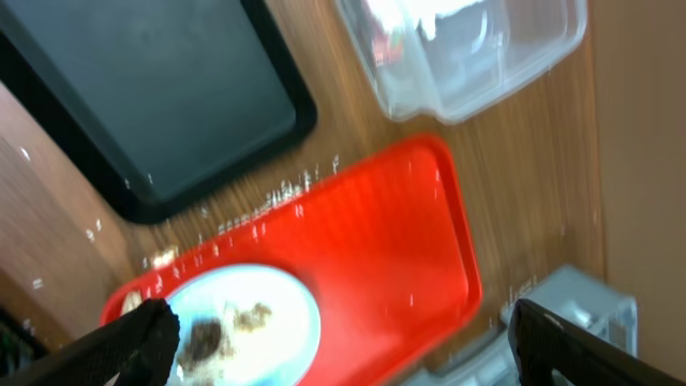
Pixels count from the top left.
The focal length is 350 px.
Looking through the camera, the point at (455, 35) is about 387 mm away.
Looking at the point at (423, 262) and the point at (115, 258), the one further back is the point at (423, 262).
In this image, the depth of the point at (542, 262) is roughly 567 mm.
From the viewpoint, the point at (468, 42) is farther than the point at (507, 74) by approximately 82 mm.
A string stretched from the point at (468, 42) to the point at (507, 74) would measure 104 mm.
